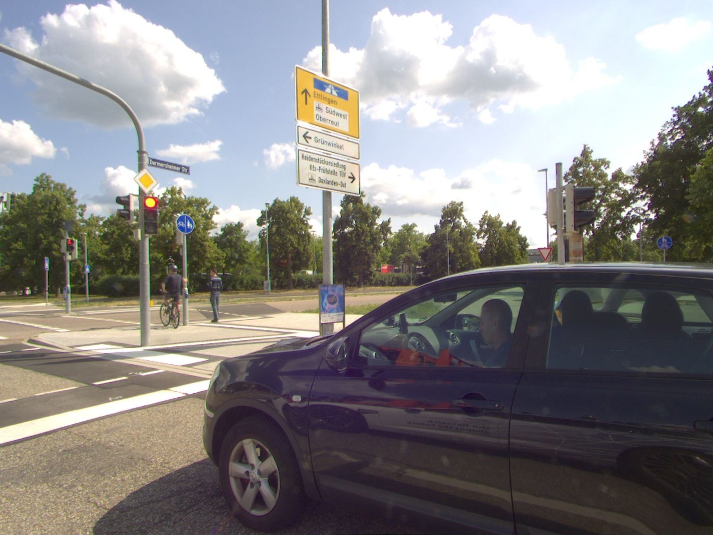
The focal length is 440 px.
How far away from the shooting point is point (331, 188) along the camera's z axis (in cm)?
1037

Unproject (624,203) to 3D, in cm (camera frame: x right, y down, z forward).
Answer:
(2005, -457, 3167)

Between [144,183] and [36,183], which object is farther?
[36,183]

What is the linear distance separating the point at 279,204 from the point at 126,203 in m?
36.9

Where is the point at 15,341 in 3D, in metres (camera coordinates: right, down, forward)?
(-8.11, 1.71, 10.93)

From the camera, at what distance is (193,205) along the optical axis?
43130 millimetres

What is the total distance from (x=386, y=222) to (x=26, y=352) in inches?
1781

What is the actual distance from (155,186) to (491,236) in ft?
219

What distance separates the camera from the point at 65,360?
8.45 meters

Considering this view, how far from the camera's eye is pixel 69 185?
5306cm

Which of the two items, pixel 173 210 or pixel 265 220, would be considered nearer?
pixel 173 210

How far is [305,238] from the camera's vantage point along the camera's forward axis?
155 ft

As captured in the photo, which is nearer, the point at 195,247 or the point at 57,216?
the point at 195,247

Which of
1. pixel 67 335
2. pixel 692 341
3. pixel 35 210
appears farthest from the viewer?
pixel 35 210

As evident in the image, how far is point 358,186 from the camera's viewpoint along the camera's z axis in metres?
11.0

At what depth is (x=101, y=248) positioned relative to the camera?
55.6 meters

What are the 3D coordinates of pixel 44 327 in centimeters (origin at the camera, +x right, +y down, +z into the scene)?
(-942, 177, 1384)

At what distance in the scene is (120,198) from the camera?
9.79 metres

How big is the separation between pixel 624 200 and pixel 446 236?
120 ft

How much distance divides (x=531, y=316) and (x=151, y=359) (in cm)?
806

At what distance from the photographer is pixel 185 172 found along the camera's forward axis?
10936mm

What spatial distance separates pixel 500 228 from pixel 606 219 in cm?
4087

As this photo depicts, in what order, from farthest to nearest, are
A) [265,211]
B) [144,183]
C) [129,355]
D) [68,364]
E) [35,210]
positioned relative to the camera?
[35,210], [265,211], [144,183], [129,355], [68,364]
